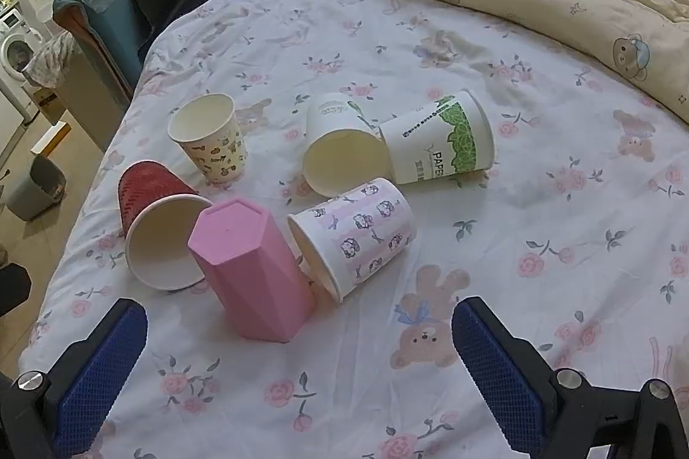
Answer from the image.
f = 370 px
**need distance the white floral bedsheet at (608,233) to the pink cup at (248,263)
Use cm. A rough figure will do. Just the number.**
26

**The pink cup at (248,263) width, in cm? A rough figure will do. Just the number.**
5

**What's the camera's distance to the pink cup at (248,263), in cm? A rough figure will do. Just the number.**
20

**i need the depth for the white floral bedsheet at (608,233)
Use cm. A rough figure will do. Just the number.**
21

